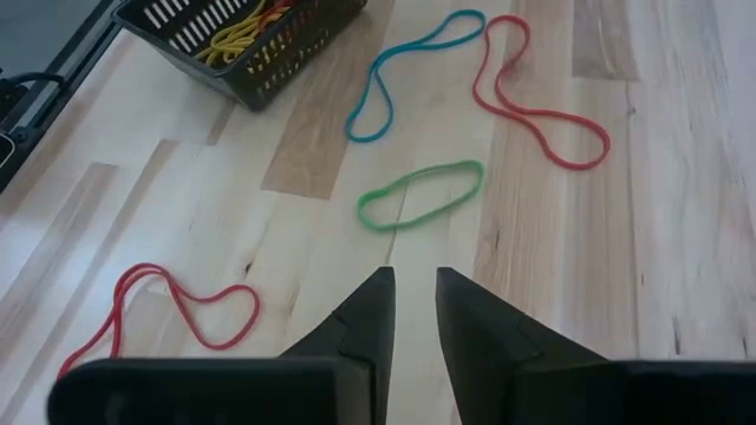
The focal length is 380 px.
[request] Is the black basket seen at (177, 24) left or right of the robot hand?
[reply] Left.
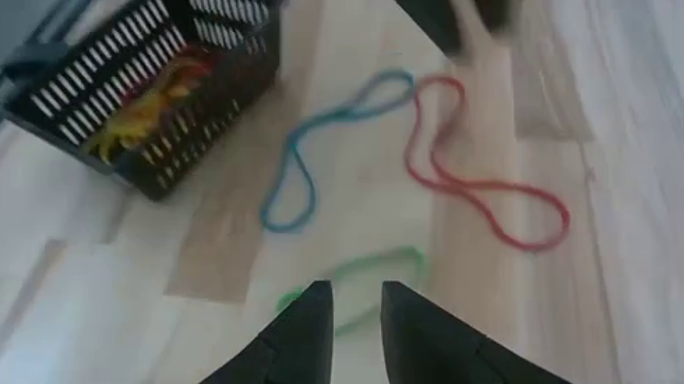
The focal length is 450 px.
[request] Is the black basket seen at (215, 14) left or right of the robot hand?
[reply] Left.
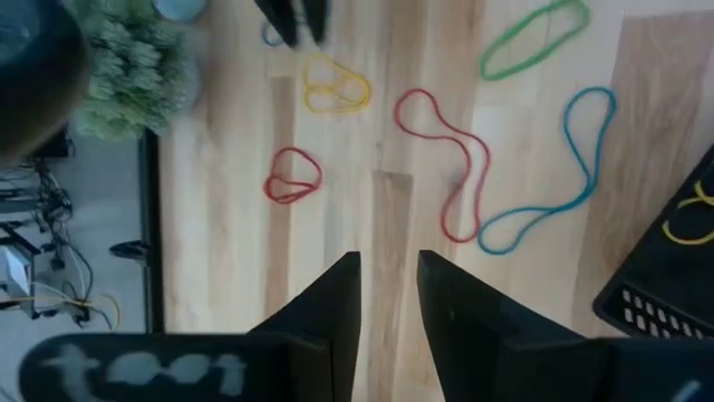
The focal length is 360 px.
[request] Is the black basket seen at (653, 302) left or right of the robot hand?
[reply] Right.
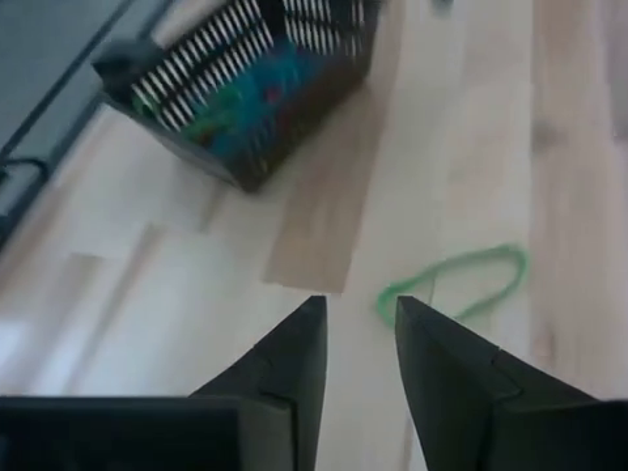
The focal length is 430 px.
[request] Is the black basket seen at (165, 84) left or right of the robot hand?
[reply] Left.
